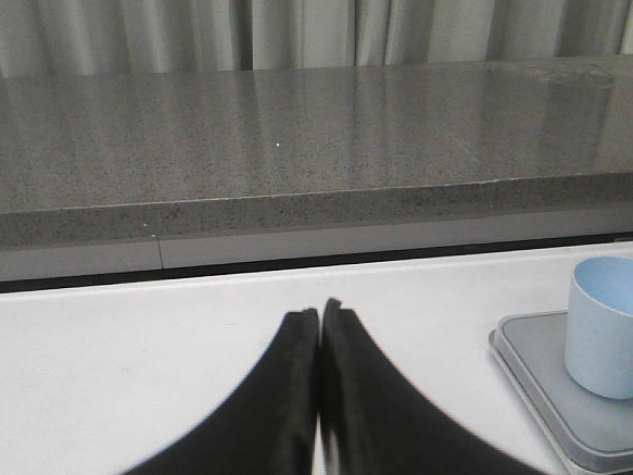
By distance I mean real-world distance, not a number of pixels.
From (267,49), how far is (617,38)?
0.758m

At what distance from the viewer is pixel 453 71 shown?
3.460 ft

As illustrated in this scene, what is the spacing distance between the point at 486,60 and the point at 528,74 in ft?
0.469

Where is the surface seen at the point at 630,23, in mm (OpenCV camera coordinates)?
(673, -459, 1135)

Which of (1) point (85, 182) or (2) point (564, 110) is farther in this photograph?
(2) point (564, 110)

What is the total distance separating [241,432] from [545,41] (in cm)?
127.2

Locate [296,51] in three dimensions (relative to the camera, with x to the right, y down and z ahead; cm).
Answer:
(-4.1, -38.8, 110.5)

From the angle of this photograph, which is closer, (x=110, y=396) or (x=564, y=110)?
(x=110, y=396)

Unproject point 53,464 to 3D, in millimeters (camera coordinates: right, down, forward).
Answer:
(-190, 164, 394)

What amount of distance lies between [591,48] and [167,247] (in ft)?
3.460

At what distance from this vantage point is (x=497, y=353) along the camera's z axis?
46.1 cm

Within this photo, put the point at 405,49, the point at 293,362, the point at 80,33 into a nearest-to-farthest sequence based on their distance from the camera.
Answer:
1. the point at 293,362
2. the point at 80,33
3. the point at 405,49

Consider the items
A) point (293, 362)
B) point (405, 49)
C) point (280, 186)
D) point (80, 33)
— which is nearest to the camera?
point (293, 362)

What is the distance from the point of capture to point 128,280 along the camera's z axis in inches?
23.71

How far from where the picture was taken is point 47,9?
1009 millimetres

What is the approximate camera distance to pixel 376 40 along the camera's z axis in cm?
108.8

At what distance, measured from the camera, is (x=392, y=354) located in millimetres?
488

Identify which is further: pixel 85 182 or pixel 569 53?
pixel 569 53

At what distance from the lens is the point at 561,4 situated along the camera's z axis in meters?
1.103

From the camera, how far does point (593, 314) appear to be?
1.180 ft

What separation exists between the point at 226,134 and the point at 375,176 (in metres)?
0.246

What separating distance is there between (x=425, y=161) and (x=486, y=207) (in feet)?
0.302

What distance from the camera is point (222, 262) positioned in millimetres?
606
